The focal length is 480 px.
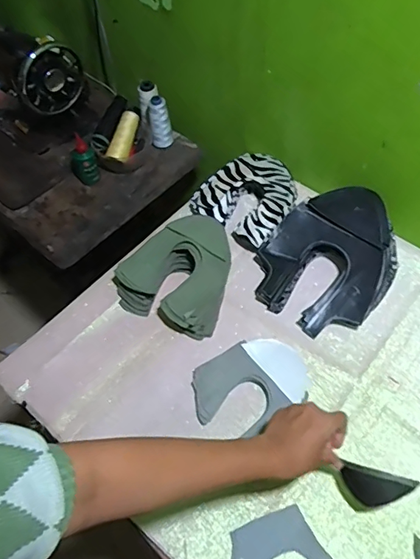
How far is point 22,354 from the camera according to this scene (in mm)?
763

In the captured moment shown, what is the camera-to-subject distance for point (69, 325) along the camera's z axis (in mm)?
788

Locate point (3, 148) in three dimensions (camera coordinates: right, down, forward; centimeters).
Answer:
(-44.6, -28.3, 99.8)

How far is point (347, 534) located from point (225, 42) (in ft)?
2.636

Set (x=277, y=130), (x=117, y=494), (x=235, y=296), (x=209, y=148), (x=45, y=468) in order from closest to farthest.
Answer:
(x=45, y=468) → (x=117, y=494) → (x=235, y=296) → (x=277, y=130) → (x=209, y=148)

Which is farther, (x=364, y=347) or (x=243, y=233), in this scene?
(x=243, y=233)

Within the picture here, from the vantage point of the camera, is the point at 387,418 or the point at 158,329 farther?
the point at 158,329

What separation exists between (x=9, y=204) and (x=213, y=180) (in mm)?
417

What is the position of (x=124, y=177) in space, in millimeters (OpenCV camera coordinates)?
(-180, -215, 981)

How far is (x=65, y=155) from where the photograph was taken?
40.04 inches

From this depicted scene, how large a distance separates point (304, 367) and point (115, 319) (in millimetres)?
301

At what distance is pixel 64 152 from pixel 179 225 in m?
0.404

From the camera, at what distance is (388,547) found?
0.600 meters

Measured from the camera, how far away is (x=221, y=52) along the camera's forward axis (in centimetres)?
88.5

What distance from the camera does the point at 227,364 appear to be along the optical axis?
71.3 centimetres

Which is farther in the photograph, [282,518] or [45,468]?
[282,518]

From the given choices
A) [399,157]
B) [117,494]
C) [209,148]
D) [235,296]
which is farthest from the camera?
[209,148]

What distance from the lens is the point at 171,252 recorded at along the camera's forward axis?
79.5 centimetres

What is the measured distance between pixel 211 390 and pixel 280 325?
5.99 inches

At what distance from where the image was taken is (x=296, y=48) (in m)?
0.751

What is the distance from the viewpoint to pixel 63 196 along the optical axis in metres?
0.941

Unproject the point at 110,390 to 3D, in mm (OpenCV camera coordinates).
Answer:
(-150, 165, 738)

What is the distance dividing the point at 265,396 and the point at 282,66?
53.8cm
